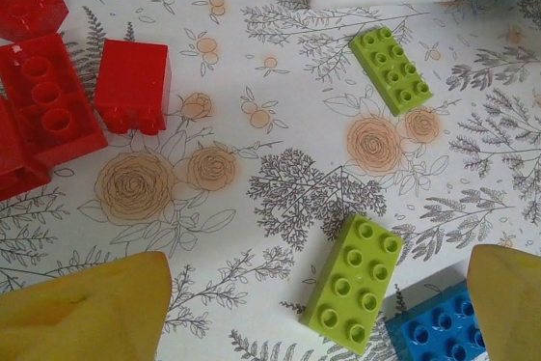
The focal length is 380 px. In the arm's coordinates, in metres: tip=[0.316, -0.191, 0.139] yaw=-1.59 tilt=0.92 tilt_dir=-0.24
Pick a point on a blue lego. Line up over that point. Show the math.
Blue lego: at (439, 333)
Spot straight below the gripper: (255, 288)
Gap right in the picture: about 0.096 m
Gap up in the picture: about -0.023 m
Picture right, in the arm's axes = (cos(yaw), sin(yaw)) = (cos(-1.59), sin(-1.59)) = (-0.019, -1.000)
Picture up, in the arm's axes = (-sin(yaw), cos(yaw)) = (1.000, -0.019)
Move = gap right * picture right + gap up * picture up = 0.096 * (-0.019, -1.000) + (-0.023) * (1.000, -0.019) = (-0.025, -0.096) m
Goal = tip + move = (0.316, -0.191) + (-0.025, -0.096) = (0.291, -0.287) m
Distance to move = sqrt((-0.025)^2 + (-0.096)^2) = 0.099 m
Already lined up (within 0.02 m)? 0.099 >= 0.02, so no
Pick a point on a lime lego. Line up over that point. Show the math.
Lime lego: at (354, 282)
Spot straight below the gripper: (255, 288)
Gap right in the picture: about 0.049 m
Gap up in the picture: about 0.002 m
Picture right, in the arm's axes = (cos(yaw), sin(yaw)) = (cos(-1.59), sin(-1.59)) = (-0.019, -1.000)
Picture up, in the arm's axes = (-sin(yaw), cos(yaw)) = (1.000, -0.019)
Move = gap right * picture right + gap up * picture up = 0.049 * (-0.019, -1.000) + 0.002 * (1.000, -0.019) = (0.001, -0.049) m
Goal = tip + move = (0.316, -0.191) + (0.001, -0.049) = (0.317, -0.240) m
Distance to move = sqrt(0.001^2 + (-0.049)^2) = 0.049 m
Already lined up (within 0.02 m)? 0.049 >= 0.02, so no
